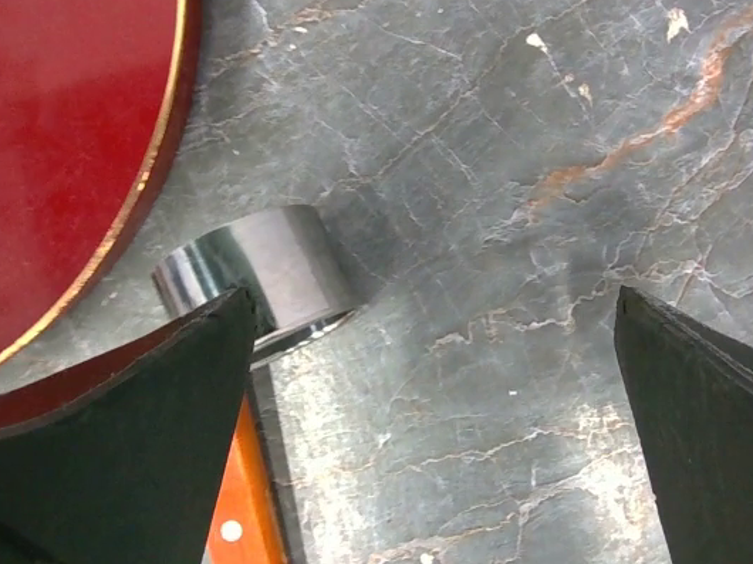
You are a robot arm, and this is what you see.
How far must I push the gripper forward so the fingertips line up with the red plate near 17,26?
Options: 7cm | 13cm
13cm
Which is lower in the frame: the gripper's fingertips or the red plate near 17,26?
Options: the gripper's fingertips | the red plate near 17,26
the gripper's fingertips
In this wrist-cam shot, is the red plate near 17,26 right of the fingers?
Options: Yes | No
No
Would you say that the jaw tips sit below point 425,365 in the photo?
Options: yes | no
no
